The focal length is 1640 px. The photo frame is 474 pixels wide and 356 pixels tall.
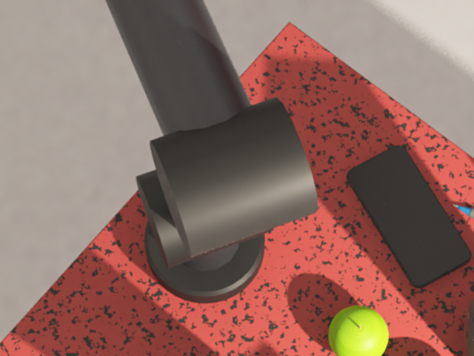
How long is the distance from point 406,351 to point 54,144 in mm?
1186

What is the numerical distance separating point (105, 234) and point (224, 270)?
0.145m

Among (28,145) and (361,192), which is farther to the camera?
(28,145)

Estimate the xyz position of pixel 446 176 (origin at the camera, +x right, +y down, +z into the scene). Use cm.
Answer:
(23.2, -0.1, 181.6)

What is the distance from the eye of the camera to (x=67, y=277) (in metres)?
1.780

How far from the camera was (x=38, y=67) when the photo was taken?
2849 millimetres

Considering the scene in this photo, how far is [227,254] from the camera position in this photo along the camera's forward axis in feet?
5.641

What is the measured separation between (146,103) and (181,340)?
1.116 metres

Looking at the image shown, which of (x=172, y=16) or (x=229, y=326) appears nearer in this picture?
(x=172, y=16)

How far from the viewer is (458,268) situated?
1.779 meters

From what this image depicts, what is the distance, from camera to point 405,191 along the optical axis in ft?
5.911

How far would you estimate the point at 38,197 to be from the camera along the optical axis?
9.073 ft

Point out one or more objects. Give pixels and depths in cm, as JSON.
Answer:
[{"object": "phone", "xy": [409, 216], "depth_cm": 179.2}]

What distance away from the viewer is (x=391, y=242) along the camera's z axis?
5.845 feet

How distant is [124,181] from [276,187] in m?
1.525

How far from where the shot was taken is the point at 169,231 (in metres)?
1.608

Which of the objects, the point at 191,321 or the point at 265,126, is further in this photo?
the point at 191,321

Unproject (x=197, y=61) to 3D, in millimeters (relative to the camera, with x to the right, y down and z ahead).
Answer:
(-32, -93, 1311)
